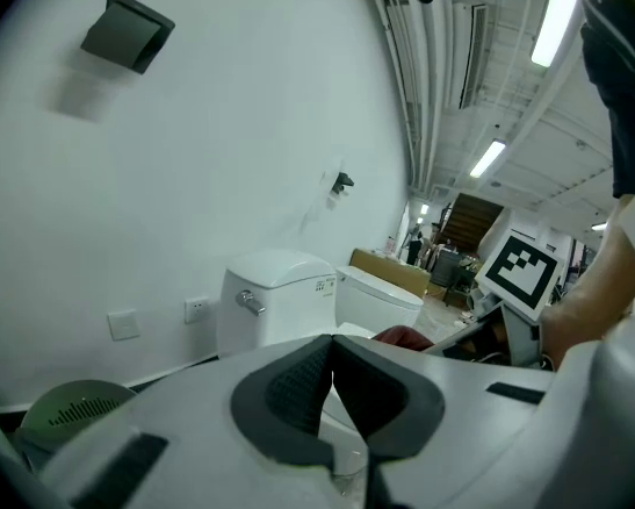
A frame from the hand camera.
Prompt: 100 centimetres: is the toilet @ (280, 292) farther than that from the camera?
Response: Nope.

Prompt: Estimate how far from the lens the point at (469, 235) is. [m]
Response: 4.03

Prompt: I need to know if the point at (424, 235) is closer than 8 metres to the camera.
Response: Yep.

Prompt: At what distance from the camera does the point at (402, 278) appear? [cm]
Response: 160

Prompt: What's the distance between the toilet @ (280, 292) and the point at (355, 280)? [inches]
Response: 35

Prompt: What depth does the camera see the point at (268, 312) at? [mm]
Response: 380

